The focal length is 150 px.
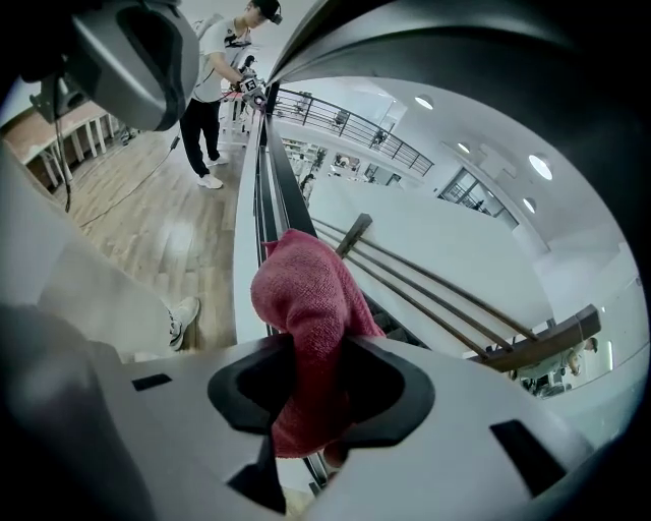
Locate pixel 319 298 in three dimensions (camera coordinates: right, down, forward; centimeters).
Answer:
(-0.1, 2.4, 8.8)

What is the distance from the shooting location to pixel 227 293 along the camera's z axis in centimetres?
84.0

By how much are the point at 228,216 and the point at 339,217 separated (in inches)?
83.04

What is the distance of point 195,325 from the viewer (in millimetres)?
680

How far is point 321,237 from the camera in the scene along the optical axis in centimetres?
349.6

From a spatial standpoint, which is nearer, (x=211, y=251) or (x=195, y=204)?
(x=211, y=251)

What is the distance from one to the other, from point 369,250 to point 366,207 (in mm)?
669

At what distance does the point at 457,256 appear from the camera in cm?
113.6

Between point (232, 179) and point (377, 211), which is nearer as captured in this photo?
point (232, 179)

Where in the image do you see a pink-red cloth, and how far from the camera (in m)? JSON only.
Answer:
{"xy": [305, 304], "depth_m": 0.087}

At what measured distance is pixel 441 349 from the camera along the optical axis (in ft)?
3.775

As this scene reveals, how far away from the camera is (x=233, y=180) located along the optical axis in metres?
1.481

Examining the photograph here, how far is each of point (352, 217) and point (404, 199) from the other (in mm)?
1001

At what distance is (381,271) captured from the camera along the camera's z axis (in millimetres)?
1964

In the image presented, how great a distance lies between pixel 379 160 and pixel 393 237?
5.331 metres

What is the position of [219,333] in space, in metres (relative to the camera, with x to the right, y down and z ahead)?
(-0.557, 0.411, 0.707)

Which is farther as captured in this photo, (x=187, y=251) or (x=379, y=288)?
(x=379, y=288)

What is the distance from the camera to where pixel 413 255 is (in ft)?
5.100
